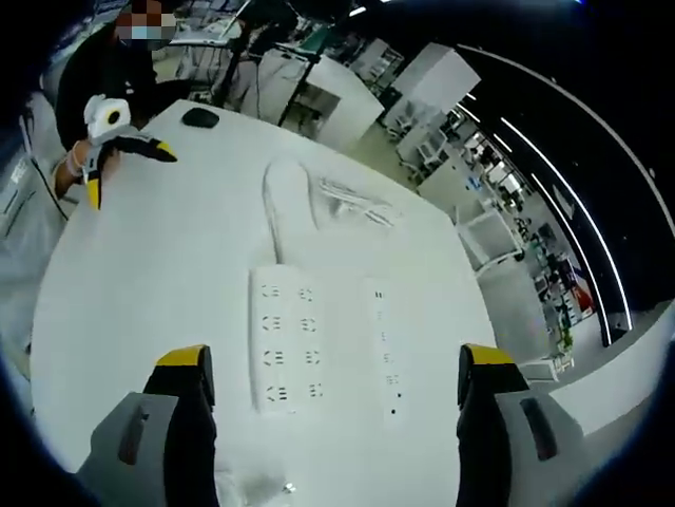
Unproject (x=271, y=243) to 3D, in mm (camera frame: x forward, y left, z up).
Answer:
(357, 105, 15)

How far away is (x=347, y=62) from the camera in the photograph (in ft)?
13.231

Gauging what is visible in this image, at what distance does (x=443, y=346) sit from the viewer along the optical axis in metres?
0.455

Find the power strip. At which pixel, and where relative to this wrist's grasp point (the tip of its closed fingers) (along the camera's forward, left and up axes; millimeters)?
[287, 340], offset (130, 71, -53)

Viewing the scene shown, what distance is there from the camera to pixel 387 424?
0.928ft

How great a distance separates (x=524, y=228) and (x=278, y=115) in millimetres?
4484

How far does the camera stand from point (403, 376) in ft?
1.154

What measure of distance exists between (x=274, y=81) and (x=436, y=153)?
2.297 metres

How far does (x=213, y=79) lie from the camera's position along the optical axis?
100.2cm

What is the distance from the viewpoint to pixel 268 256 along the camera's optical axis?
1.120ft

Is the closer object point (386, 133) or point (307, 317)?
point (307, 317)

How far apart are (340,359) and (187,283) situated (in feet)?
0.805

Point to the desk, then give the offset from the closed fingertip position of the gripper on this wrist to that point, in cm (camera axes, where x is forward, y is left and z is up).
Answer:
[158,275], offset (10.1, 24.8, 2.6)

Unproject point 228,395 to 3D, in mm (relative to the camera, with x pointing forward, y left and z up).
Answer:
(205, 128, -171)

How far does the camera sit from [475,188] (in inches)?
84.90

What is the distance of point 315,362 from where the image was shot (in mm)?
264

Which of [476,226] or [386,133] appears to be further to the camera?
[386,133]

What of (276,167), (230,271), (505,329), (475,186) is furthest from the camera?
(475,186)

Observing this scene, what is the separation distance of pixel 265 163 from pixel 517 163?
16.466ft
